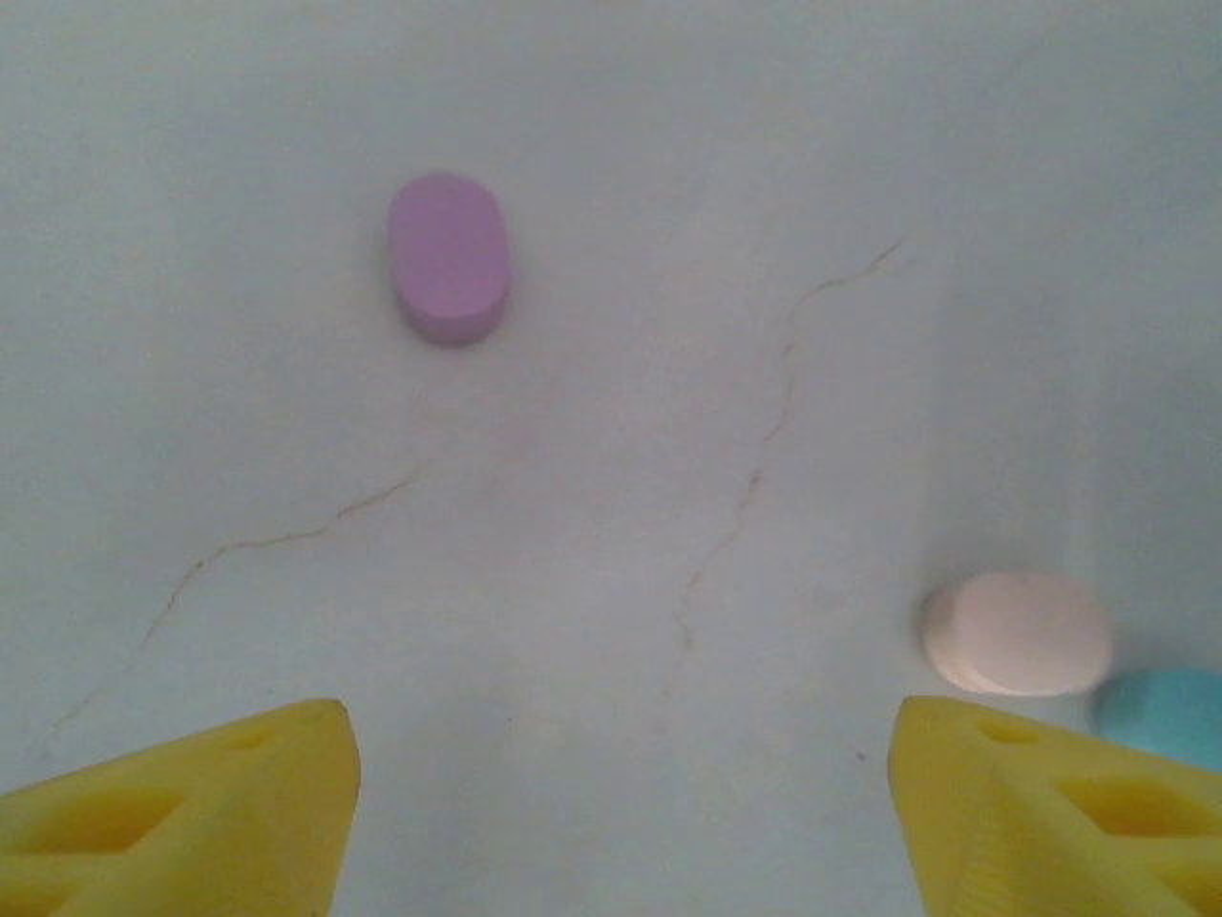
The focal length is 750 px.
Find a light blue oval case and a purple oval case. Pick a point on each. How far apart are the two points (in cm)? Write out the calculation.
Light blue oval case: at (1165, 711), depth ≈ 24.8 cm
Purple oval case: at (447, 228), depth ≈ 25.9 cm
Gap in the image plane ≈ 29.2 cm
Depth gap = 25.9 - 24.8 = 1.1 cm
Distance = sqrt(gap in the image plane^2 + depth gap^2) = sqrt(29.2^2 + 1.1^2) = 29.2 cm
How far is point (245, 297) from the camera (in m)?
0.263
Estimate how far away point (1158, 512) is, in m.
0.303
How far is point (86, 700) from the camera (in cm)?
21.5
